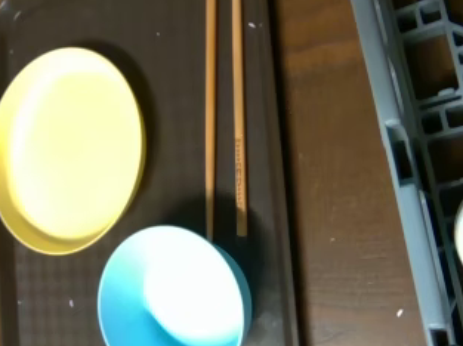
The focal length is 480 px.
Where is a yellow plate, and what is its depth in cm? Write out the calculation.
Location: (67, 133)
Edges: (65, 48), (65, 253)
Size in the image = 253 - 48 = 205 px
Physical size: about 18.4 cm
Distance from the camera = focal length * physical size / size in the image = 480 * 18.4 / 205 = 43.1 cm
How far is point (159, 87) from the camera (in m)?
0.40
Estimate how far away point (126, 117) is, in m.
0.41
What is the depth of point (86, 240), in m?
0.42
